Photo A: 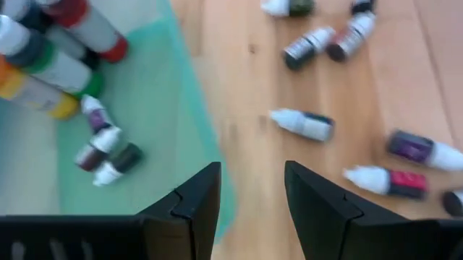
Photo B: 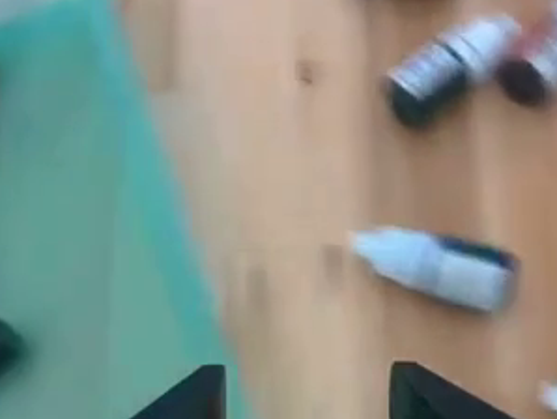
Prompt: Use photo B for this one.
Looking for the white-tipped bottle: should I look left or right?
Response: right

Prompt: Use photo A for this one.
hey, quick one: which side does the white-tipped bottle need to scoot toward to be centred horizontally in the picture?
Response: left

